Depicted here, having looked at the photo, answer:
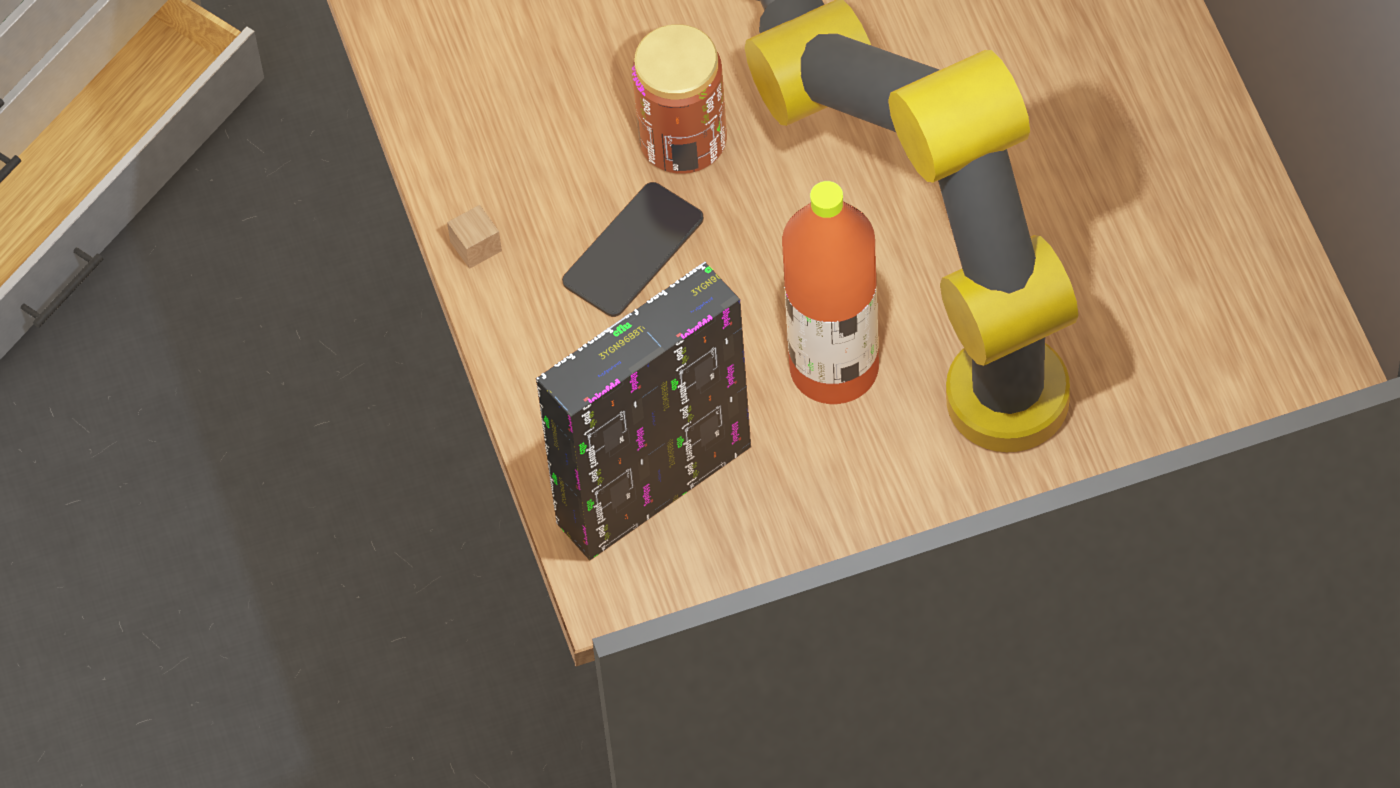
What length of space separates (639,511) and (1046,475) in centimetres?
39.6

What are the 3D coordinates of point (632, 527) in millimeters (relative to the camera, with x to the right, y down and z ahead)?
(-65, 129, 4940)

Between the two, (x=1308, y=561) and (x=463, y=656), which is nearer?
(x=1308, y=561)

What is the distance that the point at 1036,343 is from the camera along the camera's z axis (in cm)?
486.1

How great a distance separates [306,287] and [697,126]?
3.855 ft

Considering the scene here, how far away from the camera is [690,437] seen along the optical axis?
16.024 feet

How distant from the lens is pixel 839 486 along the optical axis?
4961 mm

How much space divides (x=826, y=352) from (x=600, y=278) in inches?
11.13

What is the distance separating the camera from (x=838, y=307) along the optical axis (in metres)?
4.85

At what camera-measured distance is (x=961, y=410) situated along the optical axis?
4957 mm

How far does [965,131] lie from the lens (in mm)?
4682

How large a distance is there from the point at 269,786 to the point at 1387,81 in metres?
1.75

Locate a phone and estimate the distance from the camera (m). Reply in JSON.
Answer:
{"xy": [633, 249], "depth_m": 5.099}

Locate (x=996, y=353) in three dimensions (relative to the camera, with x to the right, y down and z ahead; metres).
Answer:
(0.278, -0.038, 4.809)

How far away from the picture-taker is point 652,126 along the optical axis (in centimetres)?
508.6

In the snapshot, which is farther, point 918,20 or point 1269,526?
point 918,20

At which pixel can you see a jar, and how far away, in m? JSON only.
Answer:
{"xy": [679, 99], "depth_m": 5.038}

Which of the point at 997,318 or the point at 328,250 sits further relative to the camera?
the point at 328,250

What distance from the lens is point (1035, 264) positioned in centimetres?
480.4
